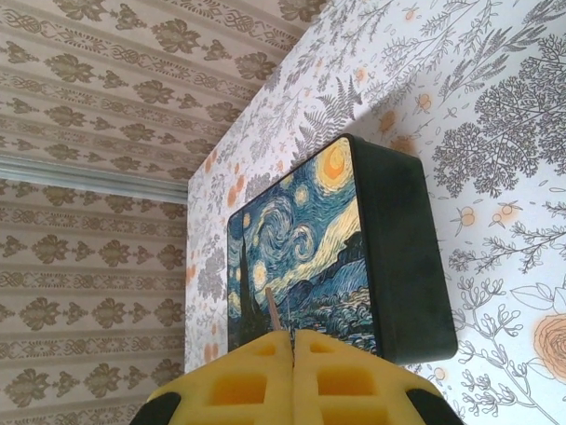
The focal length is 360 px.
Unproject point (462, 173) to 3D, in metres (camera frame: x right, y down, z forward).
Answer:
(0.144, -0.031, 0.289)

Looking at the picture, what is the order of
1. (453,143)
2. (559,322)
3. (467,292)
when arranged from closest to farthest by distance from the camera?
1. (559,322)
2. (467,292)
3. (453,143)

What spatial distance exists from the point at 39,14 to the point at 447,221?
595mm

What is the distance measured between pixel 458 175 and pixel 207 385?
11.06 inches

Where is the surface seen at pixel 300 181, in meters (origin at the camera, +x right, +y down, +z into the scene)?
(0.016, -0.029, 0.335)

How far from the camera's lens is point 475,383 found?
0.260 m

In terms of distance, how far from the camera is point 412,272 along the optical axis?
27.0cm

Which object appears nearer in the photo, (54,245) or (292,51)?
(292,51)

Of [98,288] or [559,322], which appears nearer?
[559,322]

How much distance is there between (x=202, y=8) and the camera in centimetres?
51.3

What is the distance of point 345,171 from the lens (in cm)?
28.0

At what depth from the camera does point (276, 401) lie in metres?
0.061

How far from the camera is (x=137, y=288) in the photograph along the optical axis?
2.922ft

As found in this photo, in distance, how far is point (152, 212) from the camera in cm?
97.8

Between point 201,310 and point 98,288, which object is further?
point 98,288

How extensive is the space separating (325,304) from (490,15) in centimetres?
26.5

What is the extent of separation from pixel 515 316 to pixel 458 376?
0.215 ft

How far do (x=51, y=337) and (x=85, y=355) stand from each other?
0.078 meters

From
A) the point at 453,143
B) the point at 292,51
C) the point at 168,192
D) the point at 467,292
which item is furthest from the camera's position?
the point at 168,192

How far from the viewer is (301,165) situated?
338 mm

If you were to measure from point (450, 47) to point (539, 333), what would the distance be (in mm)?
238

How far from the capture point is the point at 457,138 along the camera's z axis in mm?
296

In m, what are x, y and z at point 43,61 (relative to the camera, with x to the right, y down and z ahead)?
(-0.386, -0.244, 0.582)
